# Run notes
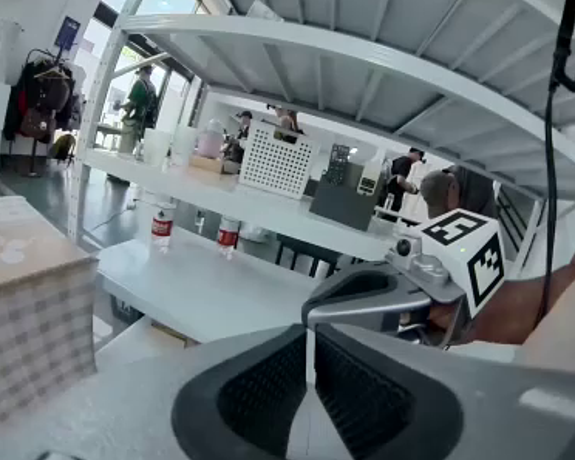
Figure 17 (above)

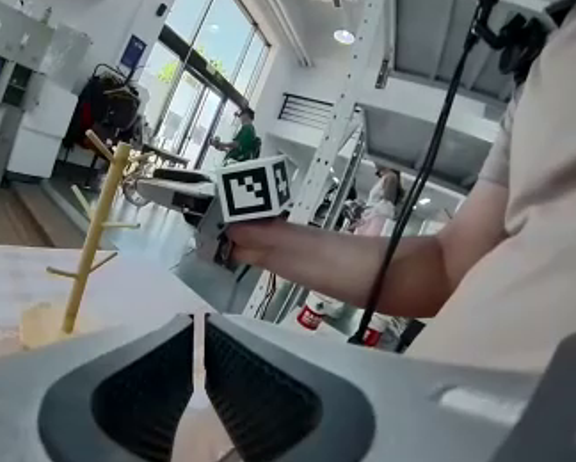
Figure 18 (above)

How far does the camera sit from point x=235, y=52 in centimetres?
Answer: 505.3
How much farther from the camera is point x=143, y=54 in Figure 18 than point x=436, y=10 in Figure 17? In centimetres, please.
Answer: 243.9
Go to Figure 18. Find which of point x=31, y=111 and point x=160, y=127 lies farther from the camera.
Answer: point x=160, y=127
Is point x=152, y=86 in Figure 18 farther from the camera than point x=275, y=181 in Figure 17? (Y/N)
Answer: Y.
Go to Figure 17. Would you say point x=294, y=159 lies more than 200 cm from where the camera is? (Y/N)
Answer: N.
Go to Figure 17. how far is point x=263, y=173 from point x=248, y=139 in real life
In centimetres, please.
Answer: 12.5
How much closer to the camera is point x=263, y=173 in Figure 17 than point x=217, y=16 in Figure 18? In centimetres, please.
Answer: 333.2
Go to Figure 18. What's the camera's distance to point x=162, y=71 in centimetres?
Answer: 365.9
